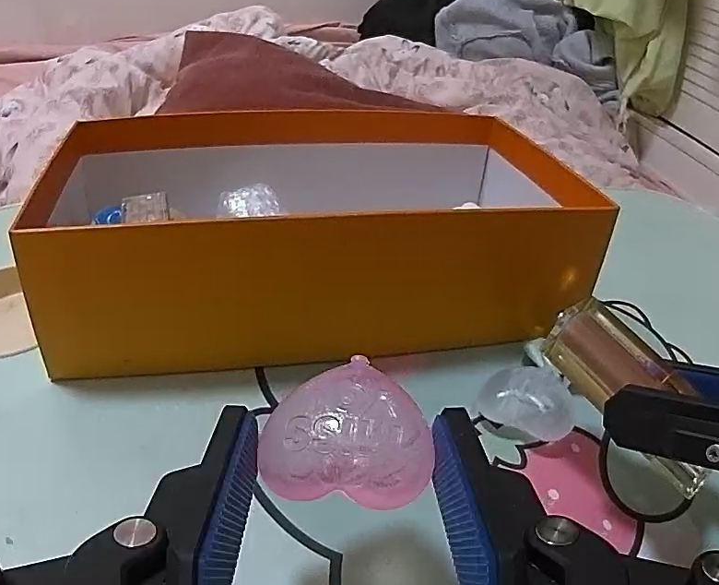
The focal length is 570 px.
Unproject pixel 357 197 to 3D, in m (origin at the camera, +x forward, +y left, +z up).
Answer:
(0.322, 0.001, 0.054)

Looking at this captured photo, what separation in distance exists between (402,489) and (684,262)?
31.4 centimetres

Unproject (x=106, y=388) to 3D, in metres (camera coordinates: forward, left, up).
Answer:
(0.204, 0.098, -0.038)

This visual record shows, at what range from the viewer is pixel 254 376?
21.9 centimetres

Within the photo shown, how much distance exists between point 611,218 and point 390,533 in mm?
156

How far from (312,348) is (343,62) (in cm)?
85.4

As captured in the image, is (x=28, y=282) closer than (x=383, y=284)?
Yes

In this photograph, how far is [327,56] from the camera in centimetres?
97.6

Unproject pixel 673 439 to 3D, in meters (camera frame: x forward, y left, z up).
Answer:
(0.131, -0.084, -0.039)

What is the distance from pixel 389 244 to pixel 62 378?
0.454ft

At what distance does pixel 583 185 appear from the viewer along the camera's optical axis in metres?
0.247

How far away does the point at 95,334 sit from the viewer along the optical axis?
19.3cm

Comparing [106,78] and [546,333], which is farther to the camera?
[106,78]

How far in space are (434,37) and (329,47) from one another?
1.118 feet

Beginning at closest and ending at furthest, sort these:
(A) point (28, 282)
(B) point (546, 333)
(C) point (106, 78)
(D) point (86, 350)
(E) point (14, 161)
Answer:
(A) point (28, 282)
(D) point (86, 350)
(B) point (546, 333)
(E) point (14, 161)
(C) point (106, 78)

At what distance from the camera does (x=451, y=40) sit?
1.181 metres

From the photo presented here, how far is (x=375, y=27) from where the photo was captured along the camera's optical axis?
4.048 ft

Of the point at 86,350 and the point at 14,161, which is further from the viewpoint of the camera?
the point at 14,161

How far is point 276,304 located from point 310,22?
130.5cm

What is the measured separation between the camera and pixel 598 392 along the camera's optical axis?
0.162 metres

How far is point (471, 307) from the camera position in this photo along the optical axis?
23.1 cm

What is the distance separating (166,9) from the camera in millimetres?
1216

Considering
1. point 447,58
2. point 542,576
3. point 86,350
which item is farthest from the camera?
point 447,58
